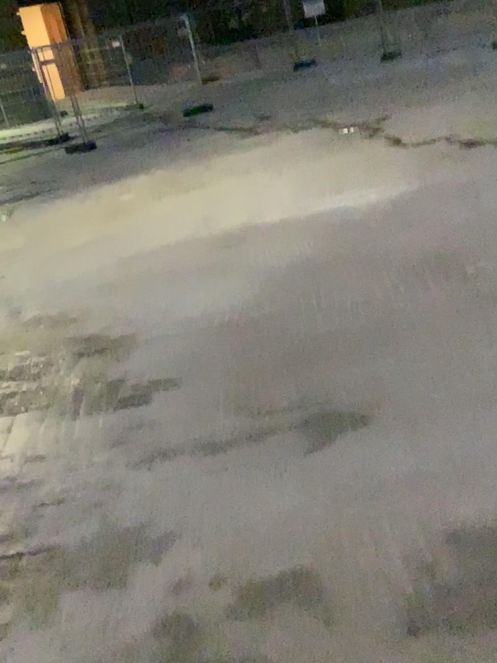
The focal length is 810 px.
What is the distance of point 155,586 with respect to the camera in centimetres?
259

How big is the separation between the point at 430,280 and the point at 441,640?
295 centimetres

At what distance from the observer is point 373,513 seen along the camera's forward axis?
2.71 meters

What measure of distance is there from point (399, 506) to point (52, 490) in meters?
1.47

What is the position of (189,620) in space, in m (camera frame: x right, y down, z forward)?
(-0.17, 0.86, 2.40)

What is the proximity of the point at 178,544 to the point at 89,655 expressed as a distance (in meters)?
0.53

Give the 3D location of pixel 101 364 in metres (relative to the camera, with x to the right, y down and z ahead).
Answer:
(-0.83, 0.19, 4.66)

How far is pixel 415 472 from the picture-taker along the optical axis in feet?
9.49

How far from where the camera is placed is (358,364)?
3.88m

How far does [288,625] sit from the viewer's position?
7.52 feet

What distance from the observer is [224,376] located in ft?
13.5

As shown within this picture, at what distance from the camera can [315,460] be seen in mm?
3130

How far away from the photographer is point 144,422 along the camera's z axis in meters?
3.82

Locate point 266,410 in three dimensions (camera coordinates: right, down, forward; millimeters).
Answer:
(79, 355, 3642)

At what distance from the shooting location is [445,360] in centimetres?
370
